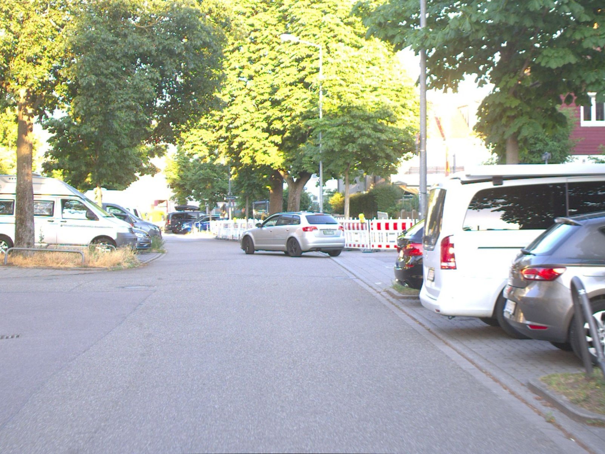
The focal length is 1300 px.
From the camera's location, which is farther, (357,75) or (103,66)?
(357,75)

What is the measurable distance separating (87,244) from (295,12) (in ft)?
106

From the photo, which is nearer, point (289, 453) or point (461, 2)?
point (289, 453)

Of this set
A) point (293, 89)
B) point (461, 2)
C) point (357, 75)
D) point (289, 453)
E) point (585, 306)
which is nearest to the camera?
point (289, 453)

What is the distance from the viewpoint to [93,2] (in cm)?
3379

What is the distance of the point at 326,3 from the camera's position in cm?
6555

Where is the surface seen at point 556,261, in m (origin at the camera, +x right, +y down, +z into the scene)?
(2.33, 0.31, 11.90)

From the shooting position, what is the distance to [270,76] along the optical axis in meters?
68.2

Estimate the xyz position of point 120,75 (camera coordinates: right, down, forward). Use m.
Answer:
(-4.46, -3.69, 31.69)

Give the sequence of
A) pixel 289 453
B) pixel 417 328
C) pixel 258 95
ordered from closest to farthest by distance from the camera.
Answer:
pixel 289 453
pixel 417 328
pixel 258 95

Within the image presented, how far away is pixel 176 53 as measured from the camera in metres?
33.5

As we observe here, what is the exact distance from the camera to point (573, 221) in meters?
12.5

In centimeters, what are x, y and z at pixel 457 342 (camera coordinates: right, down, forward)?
(176, 130, 1473)

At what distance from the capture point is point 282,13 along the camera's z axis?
68.1 m

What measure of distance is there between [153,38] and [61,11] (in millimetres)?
2451

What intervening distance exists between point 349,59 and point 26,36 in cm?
2293

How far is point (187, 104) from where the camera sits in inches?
1480

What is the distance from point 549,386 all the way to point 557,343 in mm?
1232

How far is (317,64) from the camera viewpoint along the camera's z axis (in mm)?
64832

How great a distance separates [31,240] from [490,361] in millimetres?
23797

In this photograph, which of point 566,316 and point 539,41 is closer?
point 566,316

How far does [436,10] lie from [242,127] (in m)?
50.0

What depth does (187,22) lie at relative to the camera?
33.0 m
